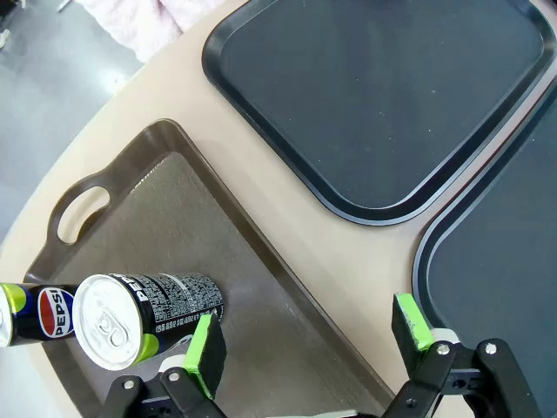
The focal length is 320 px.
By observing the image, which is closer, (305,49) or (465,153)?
(465,153)

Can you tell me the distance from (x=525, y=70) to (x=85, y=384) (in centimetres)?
57.4

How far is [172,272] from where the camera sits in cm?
26.5

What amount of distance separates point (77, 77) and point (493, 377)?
1944mm

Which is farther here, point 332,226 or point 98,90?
point 98,90

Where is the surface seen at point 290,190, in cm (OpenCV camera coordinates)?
(1.0, -1.9, 25.7)

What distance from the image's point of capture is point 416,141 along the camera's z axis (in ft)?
0.78

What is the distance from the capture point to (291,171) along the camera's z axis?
258 mm

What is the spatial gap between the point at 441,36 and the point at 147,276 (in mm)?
325

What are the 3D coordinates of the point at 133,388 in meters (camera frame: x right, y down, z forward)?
(-0.044, 0.054, 0.079)

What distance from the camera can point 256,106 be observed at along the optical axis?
0.27m

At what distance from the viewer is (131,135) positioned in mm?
301

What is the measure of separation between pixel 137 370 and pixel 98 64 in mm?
1676

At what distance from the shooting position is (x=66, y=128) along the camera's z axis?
1355 millimetres

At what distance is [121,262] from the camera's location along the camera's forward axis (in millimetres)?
278

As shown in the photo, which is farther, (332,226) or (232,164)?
(232,164)

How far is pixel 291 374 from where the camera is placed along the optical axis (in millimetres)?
233

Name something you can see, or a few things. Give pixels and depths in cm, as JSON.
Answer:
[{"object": "can", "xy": [149, 311], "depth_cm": 14.8}]
